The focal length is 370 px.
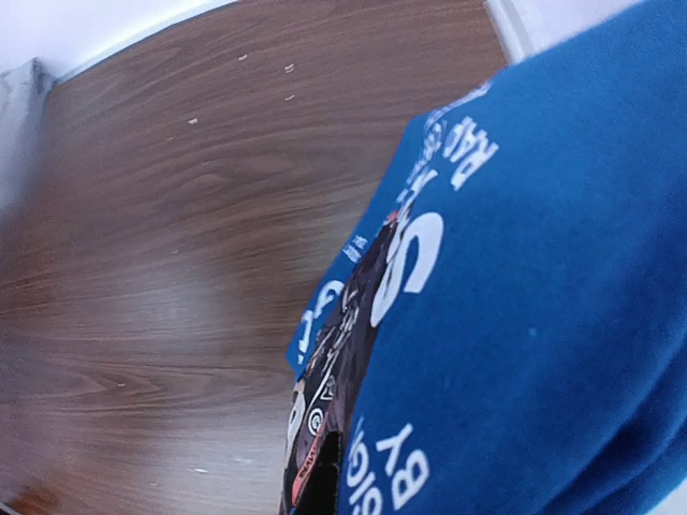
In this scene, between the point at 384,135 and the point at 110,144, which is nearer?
the point at 384,135

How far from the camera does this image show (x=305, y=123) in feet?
1.03

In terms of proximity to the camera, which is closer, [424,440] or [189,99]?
[424,440]

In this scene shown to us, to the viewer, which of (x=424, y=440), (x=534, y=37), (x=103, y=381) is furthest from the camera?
(x=103, y=381)

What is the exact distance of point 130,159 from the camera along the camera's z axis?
34.3 cm

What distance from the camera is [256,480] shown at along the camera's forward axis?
29.4 cm

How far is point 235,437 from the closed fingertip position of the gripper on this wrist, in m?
0.26

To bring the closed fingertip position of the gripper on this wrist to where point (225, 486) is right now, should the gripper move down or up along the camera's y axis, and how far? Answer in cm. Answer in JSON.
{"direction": "down", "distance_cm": 17.5}

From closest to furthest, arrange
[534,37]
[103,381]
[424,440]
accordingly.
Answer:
[424,440], [534,37], [103,381]

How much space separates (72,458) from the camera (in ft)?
1.07

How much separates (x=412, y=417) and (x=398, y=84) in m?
0.31

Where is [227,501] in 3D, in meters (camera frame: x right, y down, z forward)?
(-0.123, 0.249, 0.296)

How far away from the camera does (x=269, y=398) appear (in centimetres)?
29.8

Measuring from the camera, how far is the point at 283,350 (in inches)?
11.82

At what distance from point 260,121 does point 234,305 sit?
0.564 ft

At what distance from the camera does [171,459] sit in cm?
30.7

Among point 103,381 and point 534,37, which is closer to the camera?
point 534,37

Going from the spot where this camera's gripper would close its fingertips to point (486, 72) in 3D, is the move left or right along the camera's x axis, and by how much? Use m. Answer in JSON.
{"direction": "right", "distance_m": 0.128}

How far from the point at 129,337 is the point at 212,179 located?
0.18 m

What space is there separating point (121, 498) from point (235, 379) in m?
0.25

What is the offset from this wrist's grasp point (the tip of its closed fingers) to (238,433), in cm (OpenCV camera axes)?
(-10.4, 11.1, 20.7)

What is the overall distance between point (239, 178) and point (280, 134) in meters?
0.06

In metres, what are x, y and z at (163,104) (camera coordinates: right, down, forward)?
(-0.204, -0.166, 0.343)

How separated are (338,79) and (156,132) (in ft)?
0.66

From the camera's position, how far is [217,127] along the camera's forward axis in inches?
12.95

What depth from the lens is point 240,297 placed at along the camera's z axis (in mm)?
309

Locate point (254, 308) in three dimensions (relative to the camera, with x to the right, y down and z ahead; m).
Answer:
(-0.081, 0.046, 0.307)
